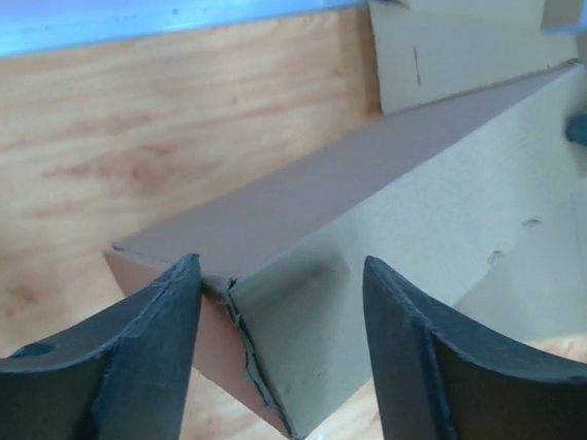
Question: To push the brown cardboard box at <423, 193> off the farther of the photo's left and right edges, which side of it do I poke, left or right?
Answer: Right.

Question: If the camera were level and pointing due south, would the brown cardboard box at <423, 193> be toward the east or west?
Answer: West.

